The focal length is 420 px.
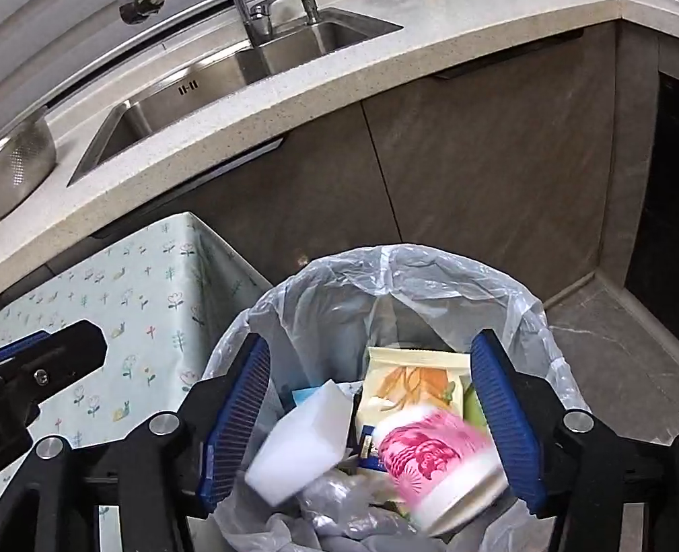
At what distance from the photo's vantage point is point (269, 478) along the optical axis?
267 mm

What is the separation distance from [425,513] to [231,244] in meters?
0.444

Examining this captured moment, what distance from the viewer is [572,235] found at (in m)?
0.837

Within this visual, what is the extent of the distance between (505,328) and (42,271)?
1.967 feet

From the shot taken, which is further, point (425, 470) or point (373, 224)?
point (373, 224)

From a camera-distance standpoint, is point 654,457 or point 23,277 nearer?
point 654,457

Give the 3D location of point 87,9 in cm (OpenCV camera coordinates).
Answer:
(-63.8, -62.3, 72.6)

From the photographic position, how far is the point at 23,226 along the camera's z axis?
50.5 cm

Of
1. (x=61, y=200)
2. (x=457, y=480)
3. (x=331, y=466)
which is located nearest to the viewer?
(x=457, y=480)

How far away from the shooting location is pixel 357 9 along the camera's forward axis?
72.5 centimetres

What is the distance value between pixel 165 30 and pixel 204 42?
12.2 cm

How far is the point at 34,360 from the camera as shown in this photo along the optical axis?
4.14 inches

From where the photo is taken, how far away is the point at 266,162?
1.690 ft

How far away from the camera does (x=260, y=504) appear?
0.250 m

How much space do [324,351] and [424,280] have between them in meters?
0.120

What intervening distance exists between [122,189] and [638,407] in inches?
42.61

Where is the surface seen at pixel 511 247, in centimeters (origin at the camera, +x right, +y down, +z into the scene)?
(34.3, -5.3, 78.3)

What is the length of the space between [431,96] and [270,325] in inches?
15.37

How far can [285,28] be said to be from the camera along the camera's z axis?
822mm

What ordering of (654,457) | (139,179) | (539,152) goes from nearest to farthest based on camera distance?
(654,457), (139,179), (539,152)

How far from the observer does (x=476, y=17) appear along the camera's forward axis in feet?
1.638

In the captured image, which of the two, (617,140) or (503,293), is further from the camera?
(617,140)

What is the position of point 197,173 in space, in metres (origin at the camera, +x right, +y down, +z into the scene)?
(-0.176, -0.123, 0.483)
